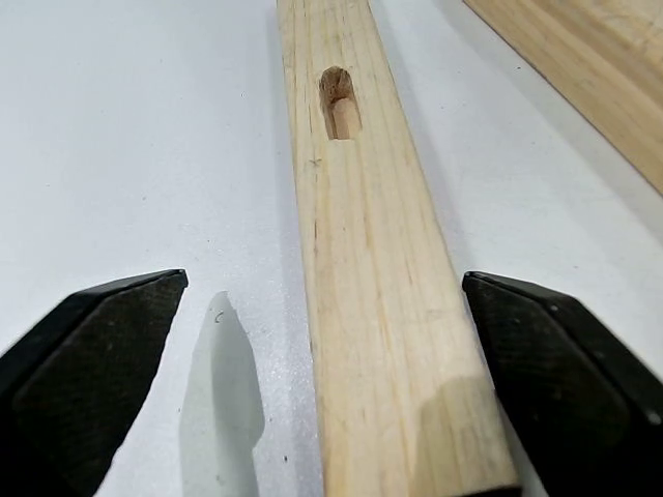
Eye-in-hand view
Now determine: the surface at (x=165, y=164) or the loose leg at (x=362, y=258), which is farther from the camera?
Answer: Farther: the surface at (x=165, y=164)
